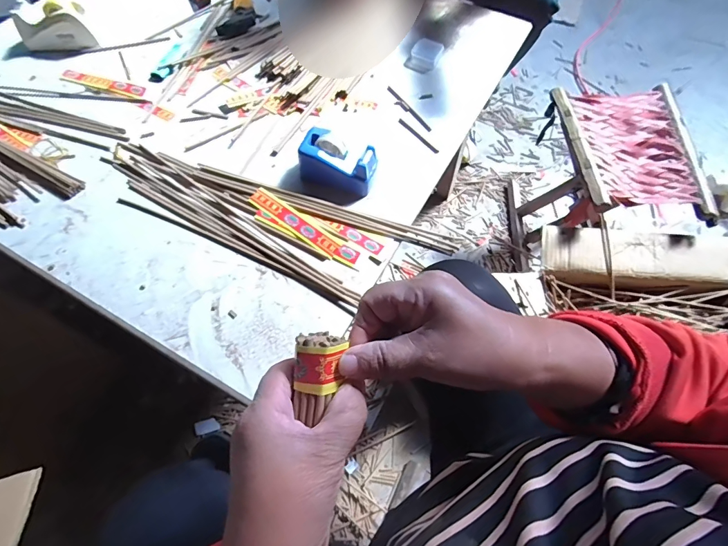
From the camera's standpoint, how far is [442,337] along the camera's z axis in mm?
218

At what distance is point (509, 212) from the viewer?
1.035 m

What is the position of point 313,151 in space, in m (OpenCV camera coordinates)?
(-0.065, -0.155, 0.502)

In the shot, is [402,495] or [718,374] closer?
[718,374]

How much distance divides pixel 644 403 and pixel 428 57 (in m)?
0.601

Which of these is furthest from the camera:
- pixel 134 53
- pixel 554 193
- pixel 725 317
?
pixel 554 193

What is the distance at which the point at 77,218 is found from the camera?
500 millimetres

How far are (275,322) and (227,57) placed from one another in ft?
1.560

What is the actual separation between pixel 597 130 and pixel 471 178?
35.6 centimetres

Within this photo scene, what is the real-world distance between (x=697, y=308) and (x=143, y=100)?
1.006 m

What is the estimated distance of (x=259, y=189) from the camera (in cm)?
51.7

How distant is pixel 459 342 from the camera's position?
0.709ft

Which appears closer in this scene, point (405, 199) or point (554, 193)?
point (405, 199)

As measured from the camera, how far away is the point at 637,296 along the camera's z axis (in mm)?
729

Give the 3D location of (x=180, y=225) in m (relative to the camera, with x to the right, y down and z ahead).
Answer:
(-0.233, -0.060, 0.497)

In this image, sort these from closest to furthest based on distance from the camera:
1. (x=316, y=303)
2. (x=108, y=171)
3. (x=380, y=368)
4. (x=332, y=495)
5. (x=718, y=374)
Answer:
(x=332, y=495) < (x=380, y=368) < (x=718, y=374) < (x=316, y=303) < (x=108, y=171)

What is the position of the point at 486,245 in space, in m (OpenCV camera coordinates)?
(0.311, -0.070, 1.002)

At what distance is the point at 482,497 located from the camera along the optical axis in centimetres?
24.5

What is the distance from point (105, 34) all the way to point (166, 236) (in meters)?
0.421

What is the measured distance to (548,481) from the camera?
229 millimetres

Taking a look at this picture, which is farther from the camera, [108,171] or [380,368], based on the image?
[108,171]

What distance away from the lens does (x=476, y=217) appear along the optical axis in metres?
1.045

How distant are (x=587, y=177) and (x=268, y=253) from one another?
0.594 metres
